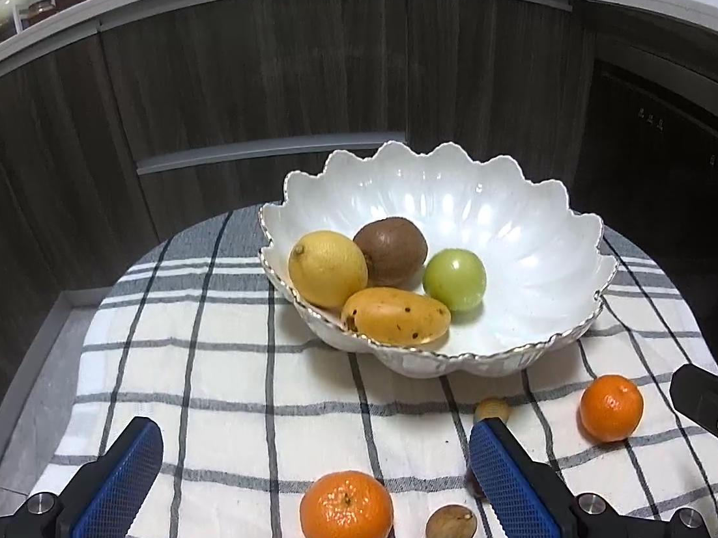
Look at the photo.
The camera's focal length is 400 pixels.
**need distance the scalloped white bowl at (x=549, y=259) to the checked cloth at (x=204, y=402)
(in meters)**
0.311 m

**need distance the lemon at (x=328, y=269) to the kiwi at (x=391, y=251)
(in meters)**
0.059 m

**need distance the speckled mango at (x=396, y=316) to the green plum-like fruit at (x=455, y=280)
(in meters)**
0.059 m

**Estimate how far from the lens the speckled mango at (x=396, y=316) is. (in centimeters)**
Estimated at 25.0 cm.

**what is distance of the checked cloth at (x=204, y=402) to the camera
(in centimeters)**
The checked cloth at (x=204, y=402) sits about 26.7 cm away.

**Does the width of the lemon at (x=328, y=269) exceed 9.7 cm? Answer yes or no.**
No

